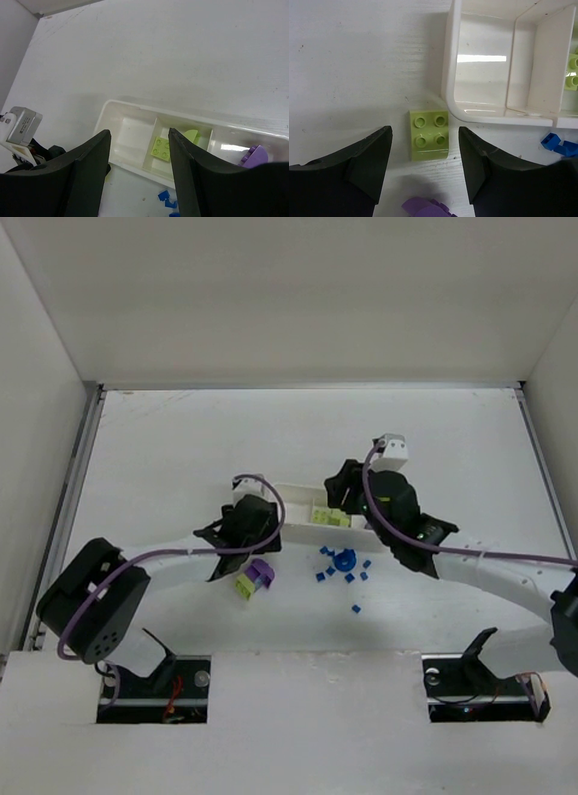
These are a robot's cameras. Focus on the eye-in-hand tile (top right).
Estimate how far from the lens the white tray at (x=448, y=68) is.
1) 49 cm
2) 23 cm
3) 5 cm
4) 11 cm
4
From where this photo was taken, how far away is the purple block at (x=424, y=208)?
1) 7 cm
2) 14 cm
2
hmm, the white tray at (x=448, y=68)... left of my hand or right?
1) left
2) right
2
